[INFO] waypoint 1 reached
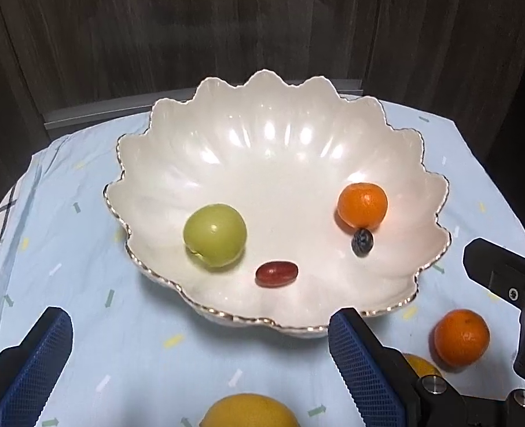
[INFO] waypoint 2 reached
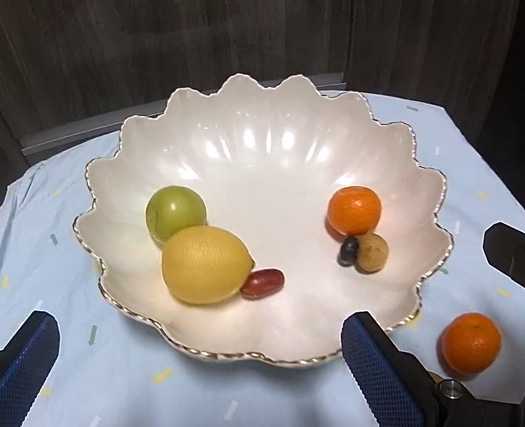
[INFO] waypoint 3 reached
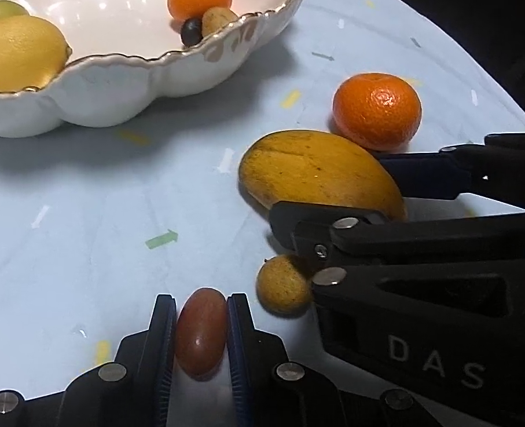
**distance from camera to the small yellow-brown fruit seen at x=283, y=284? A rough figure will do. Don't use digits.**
One hundred twenty-eight millimetres.

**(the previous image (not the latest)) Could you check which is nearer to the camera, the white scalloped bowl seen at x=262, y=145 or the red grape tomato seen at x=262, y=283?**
The red grape tomato.

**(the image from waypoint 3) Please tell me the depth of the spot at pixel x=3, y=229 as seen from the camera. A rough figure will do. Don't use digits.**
One hundred thirty-eight millimetres.

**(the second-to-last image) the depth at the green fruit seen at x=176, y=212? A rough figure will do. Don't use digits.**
Two hundred sixty-four millimetres.

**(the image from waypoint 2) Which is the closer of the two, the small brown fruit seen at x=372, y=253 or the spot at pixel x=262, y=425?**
The spot at pixel x=262, y=425.

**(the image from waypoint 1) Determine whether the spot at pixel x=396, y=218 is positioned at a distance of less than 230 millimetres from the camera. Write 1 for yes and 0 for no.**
0

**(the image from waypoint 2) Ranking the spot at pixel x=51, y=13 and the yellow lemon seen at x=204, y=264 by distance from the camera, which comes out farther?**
The spot at pixel x=51, y=13.

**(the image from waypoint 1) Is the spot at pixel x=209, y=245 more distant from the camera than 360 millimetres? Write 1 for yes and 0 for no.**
0

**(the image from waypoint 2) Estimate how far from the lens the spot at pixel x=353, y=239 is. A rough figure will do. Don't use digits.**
Two hundred seventy-two millimetres.

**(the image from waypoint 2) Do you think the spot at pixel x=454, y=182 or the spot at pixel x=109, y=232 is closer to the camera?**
The spot at pixel x=109, y=232.

